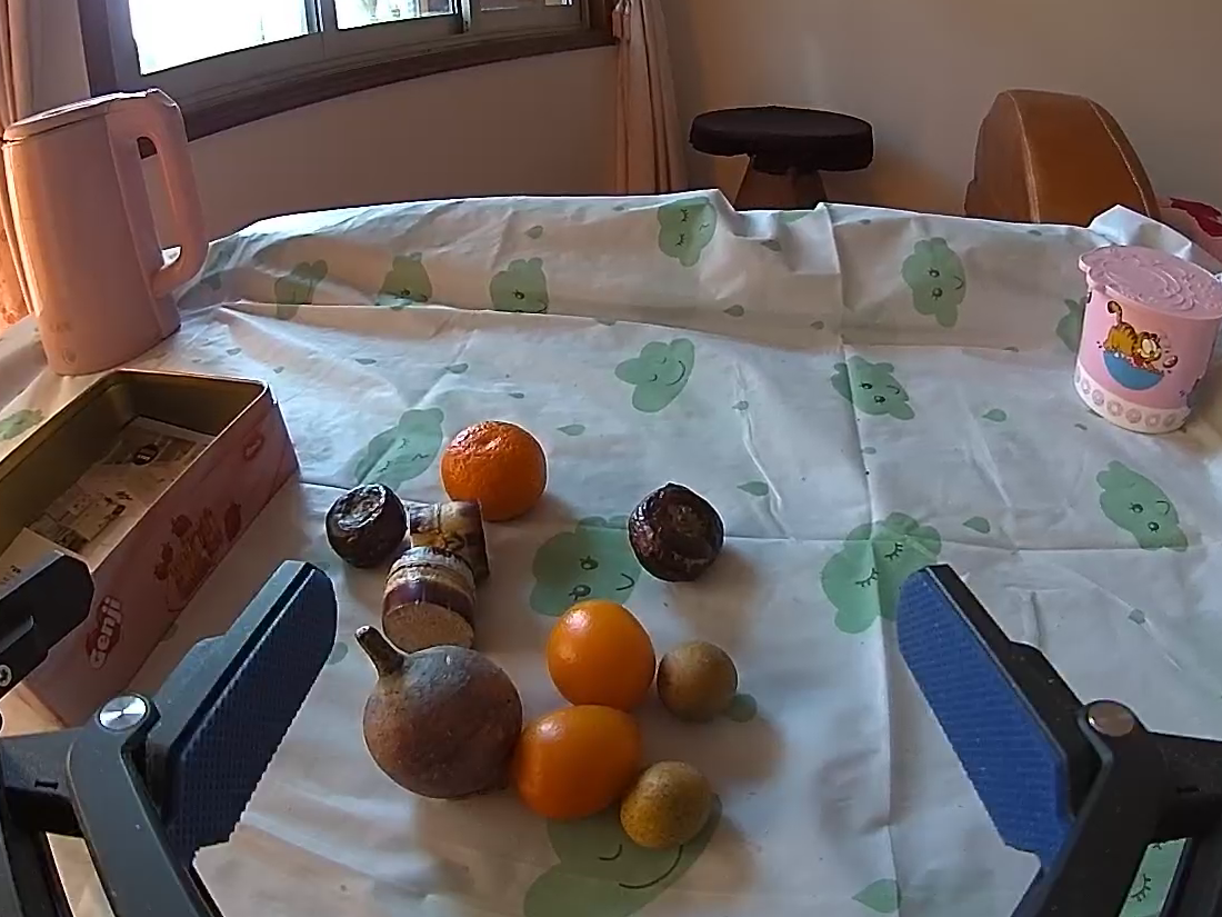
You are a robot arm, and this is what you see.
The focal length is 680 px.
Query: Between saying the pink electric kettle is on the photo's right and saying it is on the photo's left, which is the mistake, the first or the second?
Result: the first
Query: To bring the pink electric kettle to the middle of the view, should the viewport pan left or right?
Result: left
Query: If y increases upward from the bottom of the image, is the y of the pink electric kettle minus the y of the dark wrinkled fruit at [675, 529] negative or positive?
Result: positive
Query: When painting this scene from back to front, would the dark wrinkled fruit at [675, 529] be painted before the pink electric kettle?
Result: no
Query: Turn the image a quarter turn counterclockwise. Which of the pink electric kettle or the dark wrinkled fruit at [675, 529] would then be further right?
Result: the dark wrinkled fruit
